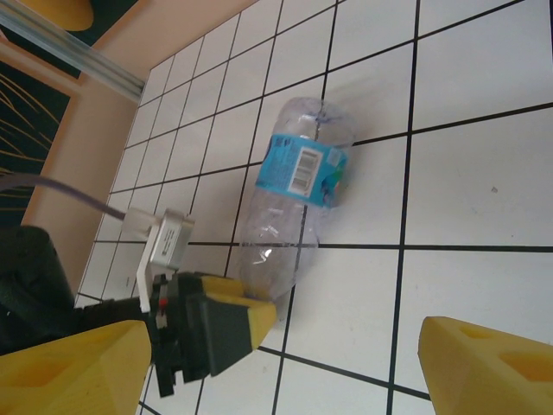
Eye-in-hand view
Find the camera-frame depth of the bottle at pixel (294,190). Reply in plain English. I'd say 10.6 in.
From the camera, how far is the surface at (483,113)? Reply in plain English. That's 10.1 in.
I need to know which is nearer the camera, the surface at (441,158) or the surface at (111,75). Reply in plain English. The surface at (441,158).
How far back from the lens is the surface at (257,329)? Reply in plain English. Roughly 10.4 in from the viewpoint.
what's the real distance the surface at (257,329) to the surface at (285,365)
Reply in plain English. Roughly 2.4 in.
